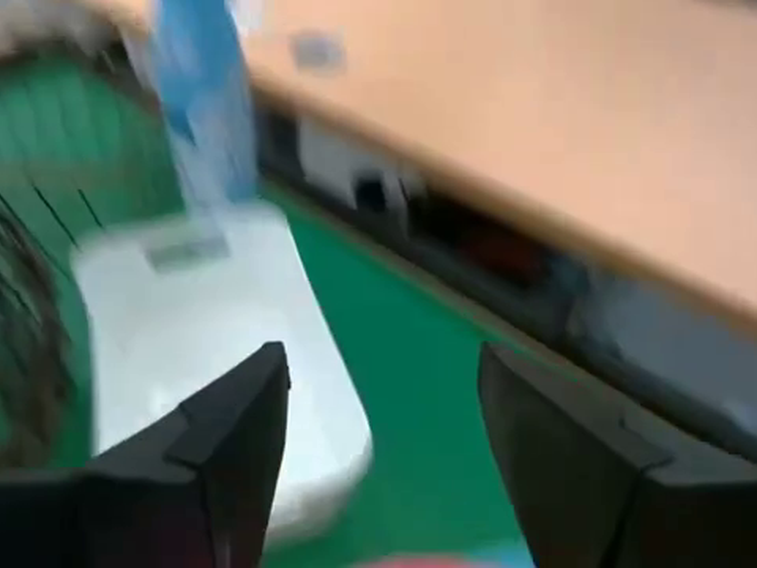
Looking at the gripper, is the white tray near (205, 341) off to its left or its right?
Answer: Left!
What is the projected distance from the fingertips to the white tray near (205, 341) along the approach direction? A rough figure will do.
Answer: Roughly 16 centimeters.
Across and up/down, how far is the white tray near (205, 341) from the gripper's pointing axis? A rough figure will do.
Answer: Left by 9 centimeters, down by 8 centimeters.
